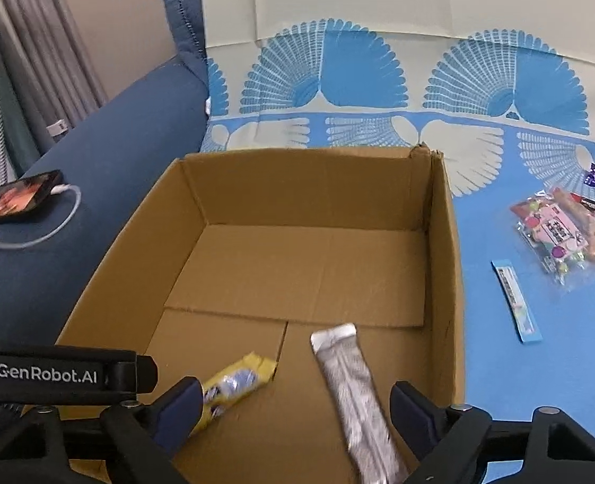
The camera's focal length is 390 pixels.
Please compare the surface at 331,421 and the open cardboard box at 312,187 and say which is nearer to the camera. The surface at 331,421
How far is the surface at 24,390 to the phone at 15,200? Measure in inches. 14.5 inches
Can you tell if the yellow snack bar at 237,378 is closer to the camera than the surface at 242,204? Yes
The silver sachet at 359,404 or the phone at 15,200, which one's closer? The silver sachet
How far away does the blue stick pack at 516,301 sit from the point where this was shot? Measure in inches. 14.1 inches
